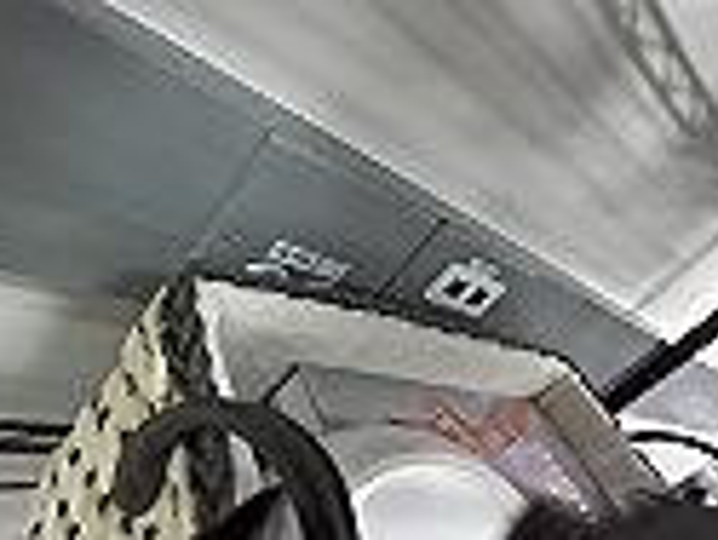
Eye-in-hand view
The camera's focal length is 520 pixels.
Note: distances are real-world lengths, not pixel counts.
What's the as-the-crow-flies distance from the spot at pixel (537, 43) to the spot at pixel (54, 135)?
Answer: 10.5 inches
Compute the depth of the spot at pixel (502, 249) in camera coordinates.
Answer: 14.4 inches
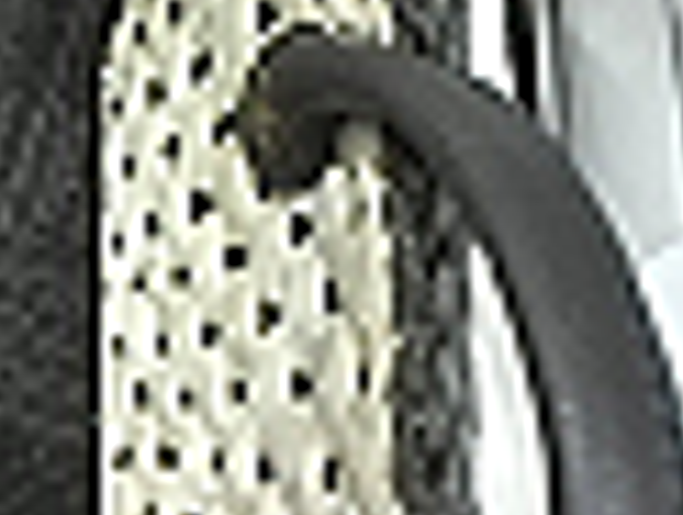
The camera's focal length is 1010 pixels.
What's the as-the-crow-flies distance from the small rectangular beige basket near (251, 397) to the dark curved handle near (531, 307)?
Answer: 4.4 inches
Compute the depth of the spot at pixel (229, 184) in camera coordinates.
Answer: 8.4 inches
